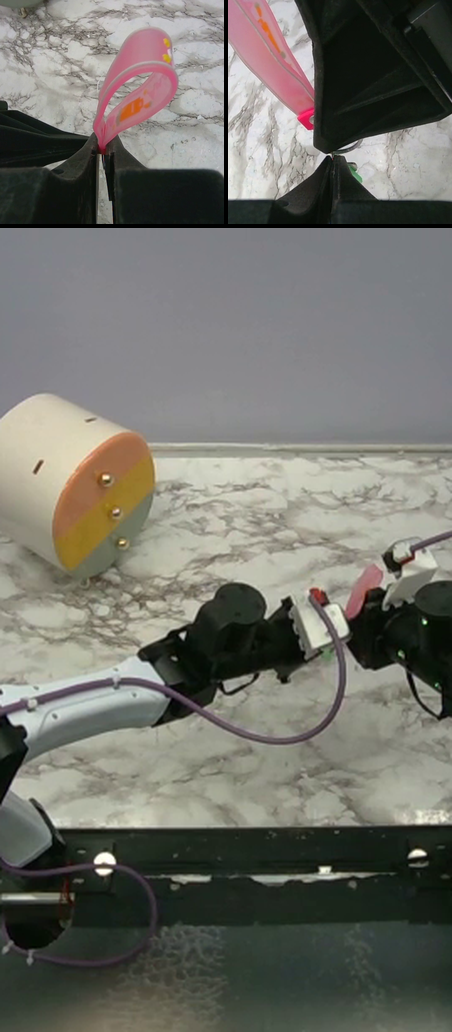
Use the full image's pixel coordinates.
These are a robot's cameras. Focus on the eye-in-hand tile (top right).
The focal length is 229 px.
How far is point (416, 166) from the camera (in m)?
0.301
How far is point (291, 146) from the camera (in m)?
0.359
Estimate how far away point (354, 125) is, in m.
0.126
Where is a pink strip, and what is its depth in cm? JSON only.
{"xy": [255, 42], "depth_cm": 10.1}
